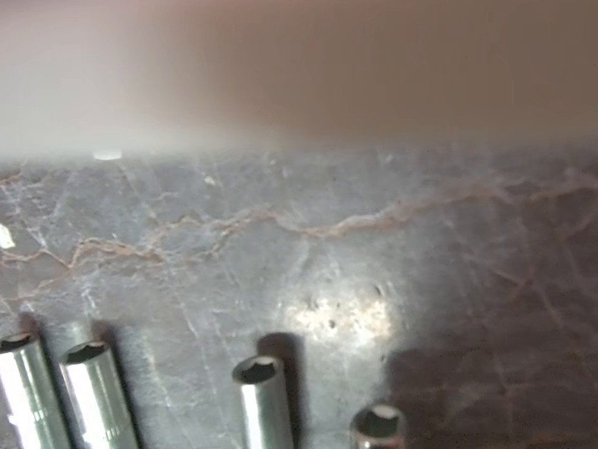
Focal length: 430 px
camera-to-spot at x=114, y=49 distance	0.10 metres
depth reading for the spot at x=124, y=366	0.13 metres
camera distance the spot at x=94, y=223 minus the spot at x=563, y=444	0.04 metres
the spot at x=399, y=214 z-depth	0.08 metres
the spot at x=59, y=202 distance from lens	0.12 metres
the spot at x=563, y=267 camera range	0.07 metres
